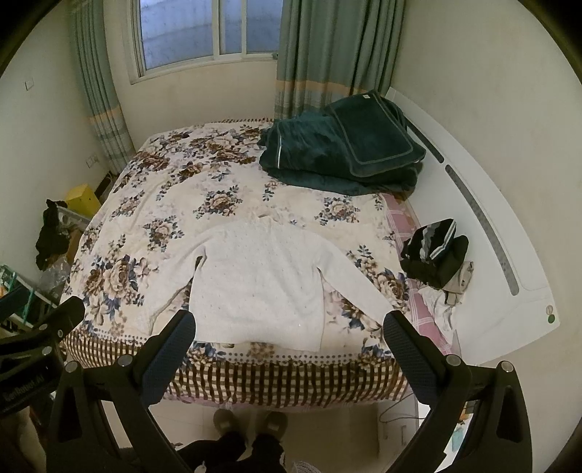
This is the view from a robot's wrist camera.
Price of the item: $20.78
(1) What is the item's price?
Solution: $20.78
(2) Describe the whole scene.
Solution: A white long-sleeved top is laid flat on a bed with a floral cover in a small, pale-walled bedroom. Dark green folded bedding sits near the white headboard, and a curtained window is at the back. Black gripper parts and a person's feet show at the bottom.
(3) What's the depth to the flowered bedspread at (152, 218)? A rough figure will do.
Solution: 0.93 m.
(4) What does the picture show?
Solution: A white long-sleeved top spread out on a floral bed, seen from above with black gripper parts in the foreground.
